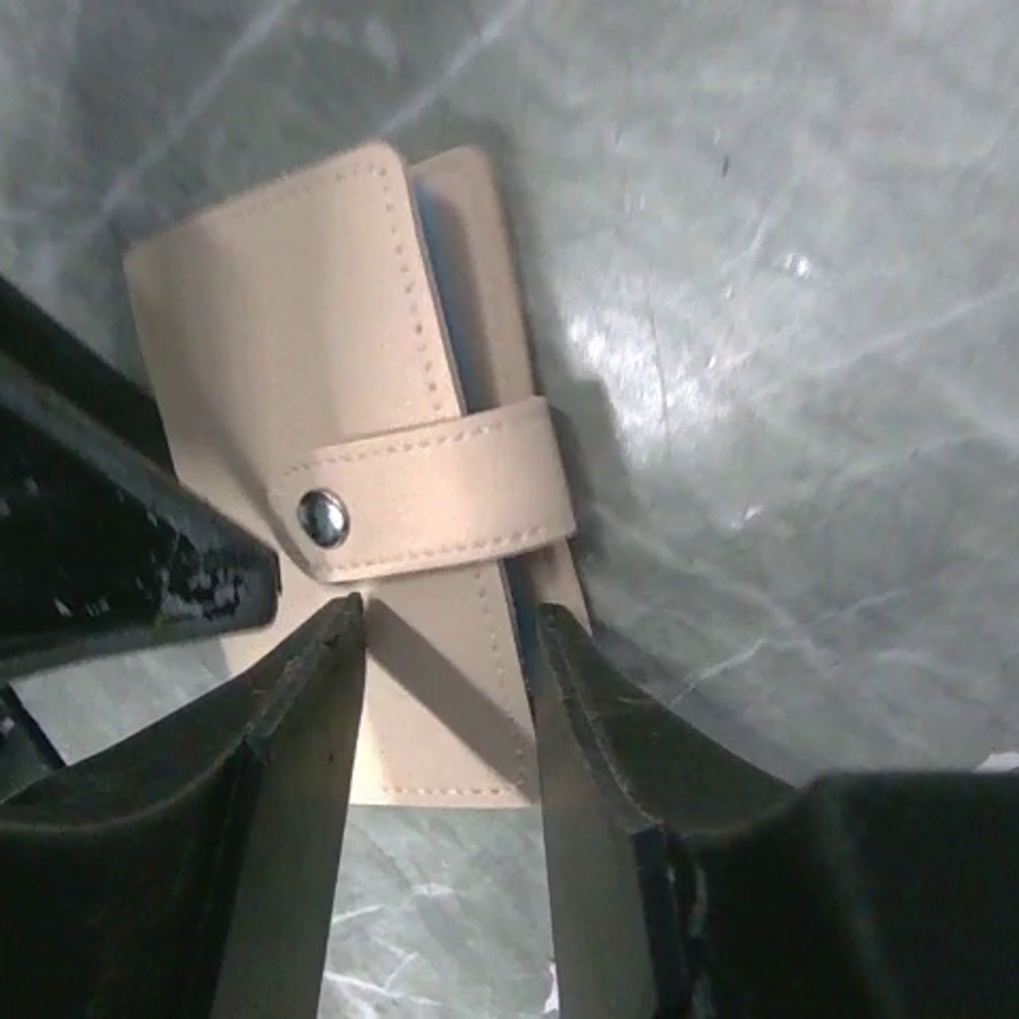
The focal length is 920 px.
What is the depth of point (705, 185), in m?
0.13
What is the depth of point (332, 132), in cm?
16.0
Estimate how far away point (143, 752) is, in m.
0.08
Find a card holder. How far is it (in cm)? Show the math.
Pixel: (359, 425)
Edges: (297, 173), (446, 806)
Size in the image = sqrt((446 - 297)^2 + (806 - 173)^2) = 650 px
Real size ≈ 10.6 cm
Distance from the camera = focal length * real size / size in the image = 920 * 10.6 / 650 = 15.0 cm
